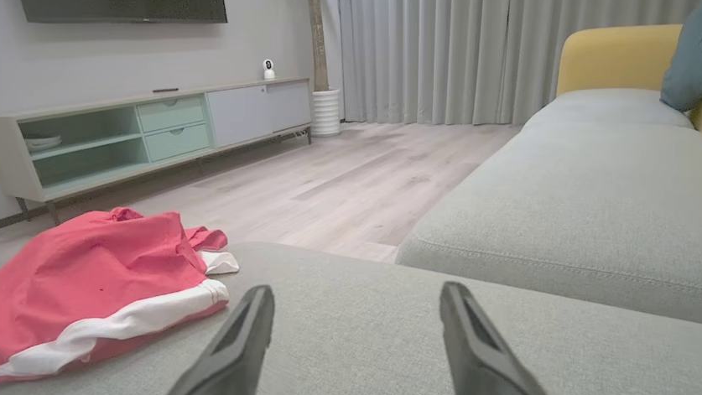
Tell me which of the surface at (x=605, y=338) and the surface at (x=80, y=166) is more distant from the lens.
The surface at (x=80, y=166).
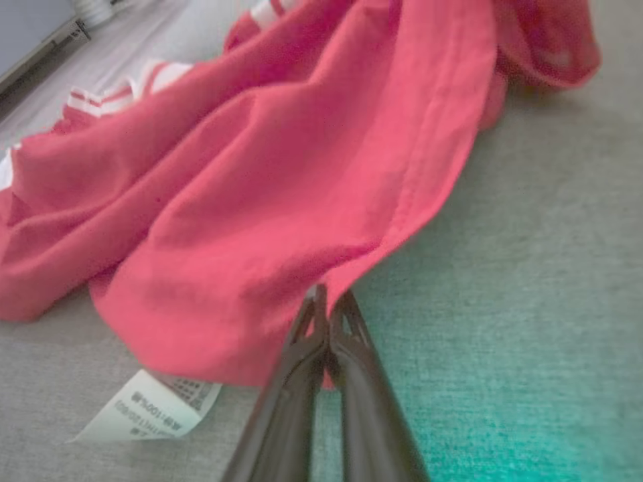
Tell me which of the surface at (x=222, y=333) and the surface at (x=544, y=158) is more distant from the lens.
The surface at (x=544, y=158).
